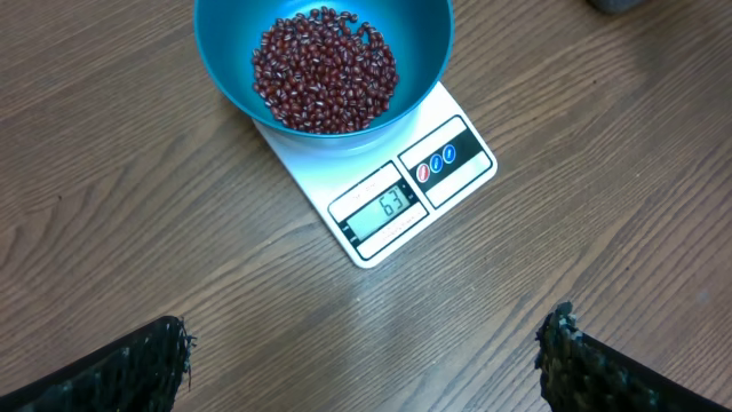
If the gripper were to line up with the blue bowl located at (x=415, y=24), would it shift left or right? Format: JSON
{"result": "right"}
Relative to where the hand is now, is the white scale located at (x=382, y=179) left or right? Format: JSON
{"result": "right"}
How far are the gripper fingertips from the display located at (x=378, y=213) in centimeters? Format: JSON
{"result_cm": 21.1}
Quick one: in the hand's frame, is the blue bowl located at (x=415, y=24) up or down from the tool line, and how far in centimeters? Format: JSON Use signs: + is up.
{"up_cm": 7.3}
